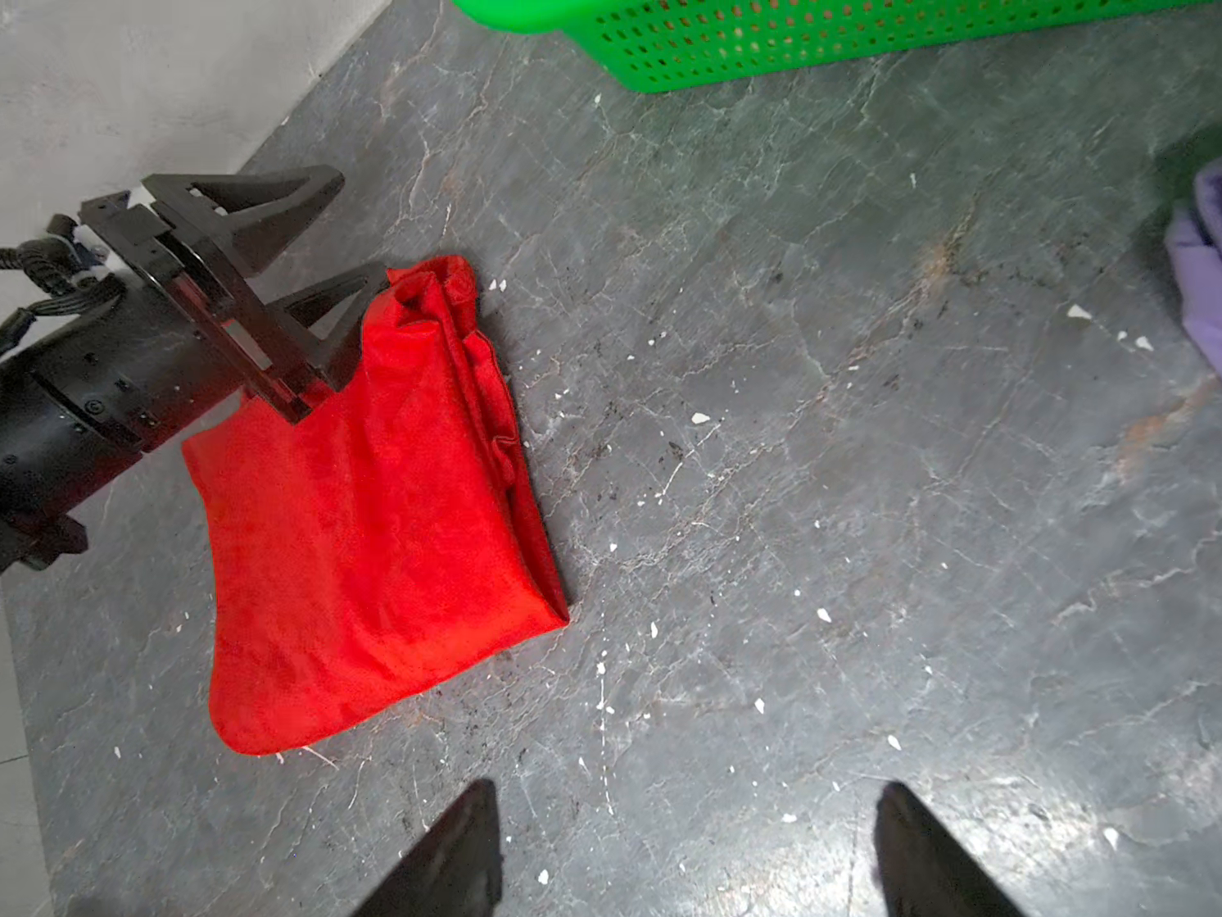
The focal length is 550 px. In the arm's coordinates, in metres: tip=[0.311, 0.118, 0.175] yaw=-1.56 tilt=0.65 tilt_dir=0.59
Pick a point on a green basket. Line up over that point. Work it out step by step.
Green basket: pixel (667, 44)
Going straight down, the gripper lands at: (830, 632)
Error right in the picture ≈ -0.056 m
Error up in the picture ≈ 0.241 m
Picture right, in the arm's axes = (cos(yaw), sin(yaw)) = (cos(-1.56), sin(-1.56)) = (0.011, -1.000)
Picture up, in the arm's axes = (-sin(yaw), cos(yaw)) = (1.000, 0.011)
Move = error right * picture right + error up * picture up = -0.056 * (0.011, -1.000) + 0.241 * (1.000, 0.011) = (0.240, 0.059) m
New position = tip + move = (0.311, 0.118) + (0.240, 0.059) = (0.551, 0.177) m
Length of the move = sqrt(0.240^2 + 0.059^2) = 0.247 m
Lined up to begin with (within 0.02 m)? 0.247 >= 0.02, so no
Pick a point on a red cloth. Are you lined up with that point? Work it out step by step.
Red cloth: pixel (382, 560)
Going straight down, the gripper lands at: (830, 632)
Error right in the picture ≈ -0.236 m
Error up in the picture ≈ 0.030 m
Picture right, in the arm's axes = (cos(yaw), sin(yaw)) = (cos(-1.56), sin(-1.56)) = (0.011, -1.000)
Picture up, in the arm's axes = (-sin(yaw), cos(yaw)) = (1.000, 0.011)
Move = error right * picture right + error up * picture up = -0.236 * (0.011, -1.000) + 0.030 * (1.000, 0.011) = (0.027, 0.236) m
New position = tip + move = (0.311, 0.118) + (0.027, 0.236) = (0.338, 0.354) m
Length of the move = sqrt(0.027^2 + 0.236^2) = 0.238 m
Lined up (within 0.02 m)? 0.238 >= 0.02, so no
